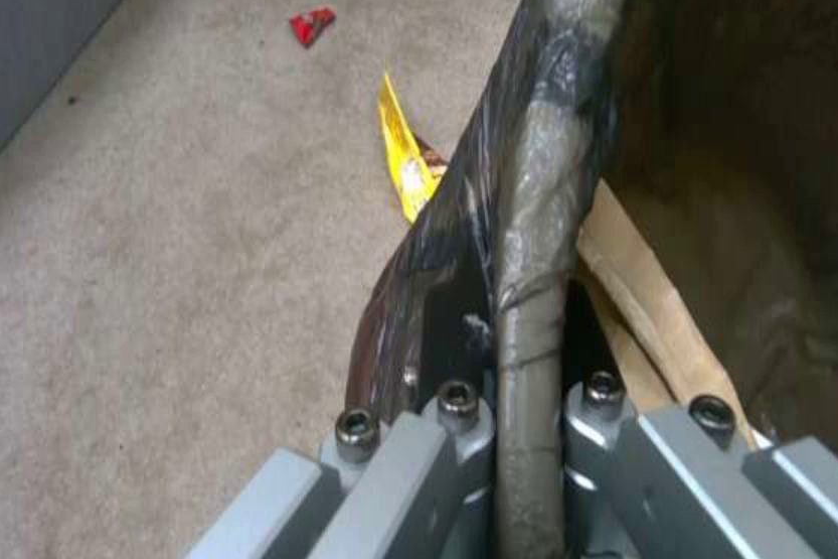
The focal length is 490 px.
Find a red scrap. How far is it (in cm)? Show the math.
Location: (308, 23)
Edge pixels: (297, 35), (324, 8)
Size in the image = √((324 - 297)² + (35 - 8)²) = 38 px
Actual size ≈ 5.8 cm
Distance from the camera = focal length × actual size / size in the image = 490 × 5.8 / 38 = 74.8 cm
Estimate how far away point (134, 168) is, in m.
0.562
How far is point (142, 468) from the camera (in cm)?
39.6
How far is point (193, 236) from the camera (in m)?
0.514
